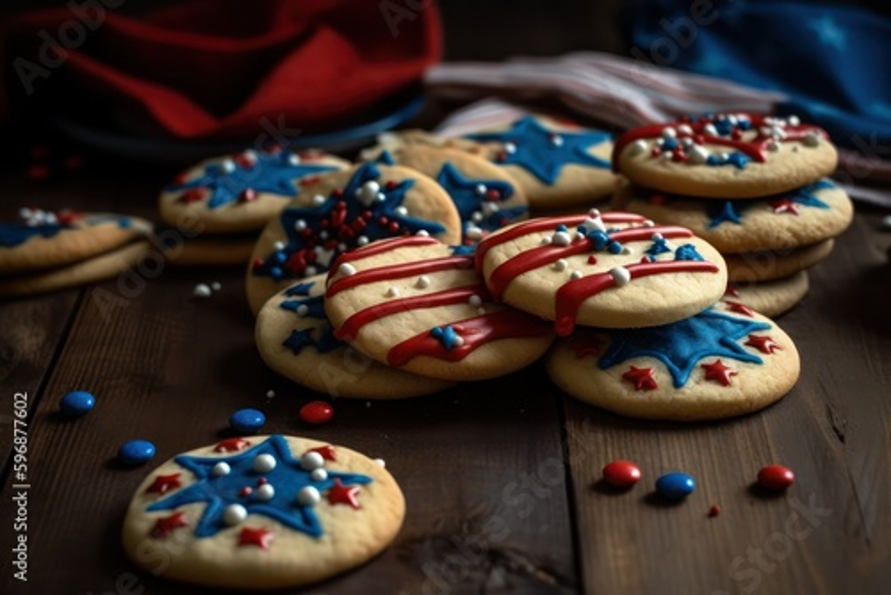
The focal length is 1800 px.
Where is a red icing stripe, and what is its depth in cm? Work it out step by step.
Position in the image: (606, 280)
Opposite edges: (556, 307), (711, 262)
Size in pixels = √((711 - 556)² + (307 - 262)²) = 161 px
Real size ≈ 4.6 cm
Depth = focal length × real size / size in pixels = 1800 × 4.6 / 161 = 51.4 cm
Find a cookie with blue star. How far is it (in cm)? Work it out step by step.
Position in the image: (679, 366)
Opposite edges: (547, 373), (799, 360)
Size in pixels = √((799 - 547)² + (373 - 360)²) = 252 px
Real size ≈ 7.3 cm
Depth = focal length × real size / size in pixels = 1800 × 7.3 / 252 = 52.1 cm
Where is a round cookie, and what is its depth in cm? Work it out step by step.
Position in the image: (261, 513)
Opposite edges: (125, 524), (403, 503)
Size in pixels = √((403 - 125)² + (524 - 503)²) = 279 px
Real size ≈ 7.2 cm
Depth = focal length × real size / size in pixels = 1800 × 7.2 / 279 = 46.5 cm
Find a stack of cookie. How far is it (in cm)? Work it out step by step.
Position in the image: (742, 196)
Opposite edges: (624, 134), (831, 244)
Size in pixels = √((831 - 624)² + (244 - 134)²) = 234 px
Real size ≈ 7.6 cm
Depth = focal length × real size / size in pixels = 1800 × 7.6 / 234 = 58.5 cm
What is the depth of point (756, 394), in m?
0.516
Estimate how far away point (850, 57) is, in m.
0.732
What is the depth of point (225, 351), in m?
0.565
